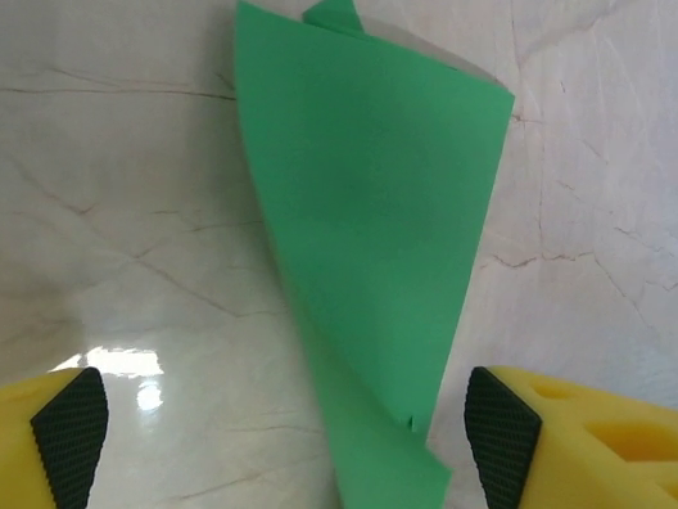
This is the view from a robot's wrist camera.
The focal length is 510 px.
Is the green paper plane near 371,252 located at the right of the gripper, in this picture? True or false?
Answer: True.
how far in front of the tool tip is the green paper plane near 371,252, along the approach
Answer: 49 millimeters.
